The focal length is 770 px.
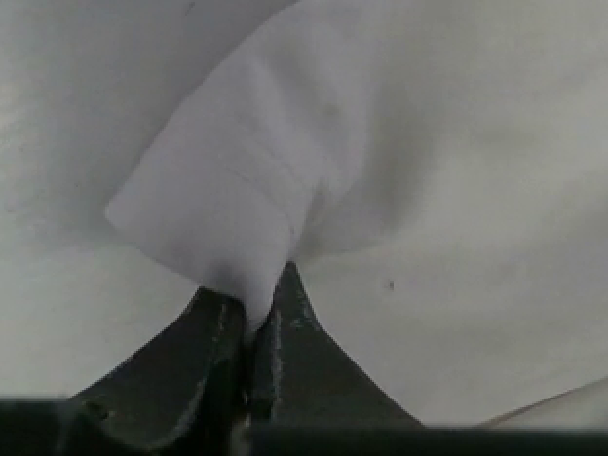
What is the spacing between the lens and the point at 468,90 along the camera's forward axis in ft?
0.492

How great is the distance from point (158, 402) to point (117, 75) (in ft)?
0.239

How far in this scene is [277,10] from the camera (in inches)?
5.24

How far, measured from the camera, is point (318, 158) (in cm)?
14.9

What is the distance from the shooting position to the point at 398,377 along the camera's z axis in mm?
200

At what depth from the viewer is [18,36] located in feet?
0.412

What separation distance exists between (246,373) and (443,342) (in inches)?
4.39

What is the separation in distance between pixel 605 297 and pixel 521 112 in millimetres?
69

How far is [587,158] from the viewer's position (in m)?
0.169

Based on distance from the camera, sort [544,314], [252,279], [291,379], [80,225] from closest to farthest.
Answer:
[291,379], [252,279], [80,225], [544,314]

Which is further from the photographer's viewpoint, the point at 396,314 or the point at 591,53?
the point at 396,314

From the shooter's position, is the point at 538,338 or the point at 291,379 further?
the point at 538,338

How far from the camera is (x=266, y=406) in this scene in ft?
0.266

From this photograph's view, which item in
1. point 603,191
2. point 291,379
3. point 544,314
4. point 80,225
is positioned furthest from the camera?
point 544,314

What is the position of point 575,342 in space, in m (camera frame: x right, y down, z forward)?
(0.073, 0.031, 0.208)

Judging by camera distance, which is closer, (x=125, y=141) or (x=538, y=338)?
(x=125, y=141)

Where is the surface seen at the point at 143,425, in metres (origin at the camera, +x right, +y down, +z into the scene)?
(-0.015, 0.018, 0.071)

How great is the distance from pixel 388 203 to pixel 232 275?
0.048 m

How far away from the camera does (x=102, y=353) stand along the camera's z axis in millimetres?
170

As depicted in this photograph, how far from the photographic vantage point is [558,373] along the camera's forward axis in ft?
0.710

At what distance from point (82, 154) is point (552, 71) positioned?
93mm

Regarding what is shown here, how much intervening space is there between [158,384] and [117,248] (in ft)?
0.245

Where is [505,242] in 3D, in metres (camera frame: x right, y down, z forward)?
(0.047, 0.003, 0.179)
